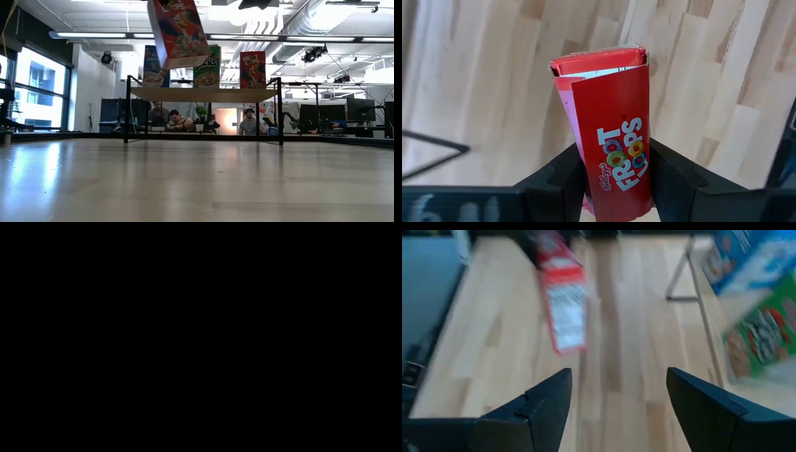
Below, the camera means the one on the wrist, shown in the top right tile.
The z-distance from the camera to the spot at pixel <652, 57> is 33 centimeters.
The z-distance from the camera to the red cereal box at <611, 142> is 8 centimeters.
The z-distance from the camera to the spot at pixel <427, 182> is 35 centimeters.
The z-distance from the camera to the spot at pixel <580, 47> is 33 centimeters.
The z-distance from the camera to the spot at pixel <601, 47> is 33 centimeters.
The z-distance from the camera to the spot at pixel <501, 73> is 34 centimeters.
